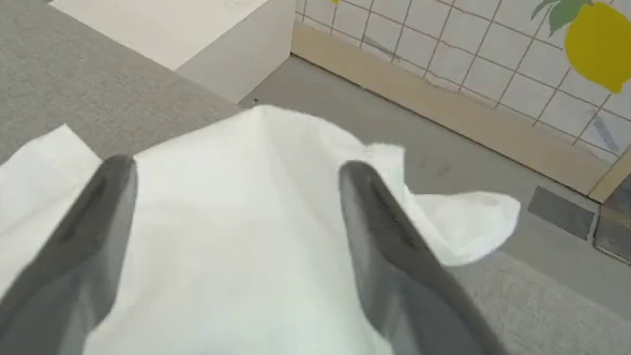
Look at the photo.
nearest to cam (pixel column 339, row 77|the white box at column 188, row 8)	the white box at column 188, row 8
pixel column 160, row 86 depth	26cm
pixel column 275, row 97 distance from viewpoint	80cm
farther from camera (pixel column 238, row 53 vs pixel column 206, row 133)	pixel column 238, row 53
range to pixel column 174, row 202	18cm
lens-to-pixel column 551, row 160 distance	75cm
